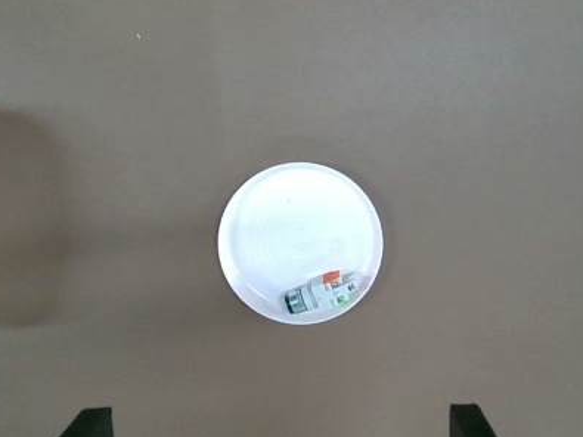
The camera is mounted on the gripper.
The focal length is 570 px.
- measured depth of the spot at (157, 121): 64.9 centimeters
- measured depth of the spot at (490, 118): 62.2 centimeters
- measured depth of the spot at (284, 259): 66.1 centimeters
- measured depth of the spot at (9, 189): 67.3 centimeters
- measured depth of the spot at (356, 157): 63.9 centimeters
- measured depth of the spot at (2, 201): 67.6 centimeters
